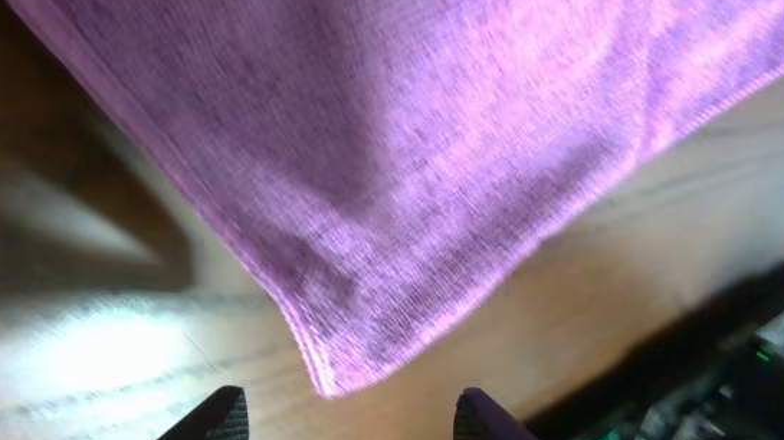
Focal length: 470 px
distance from fingertips to the lavender cloth near (x=389, y=127)? Reply in plain English.
approx 65 mm
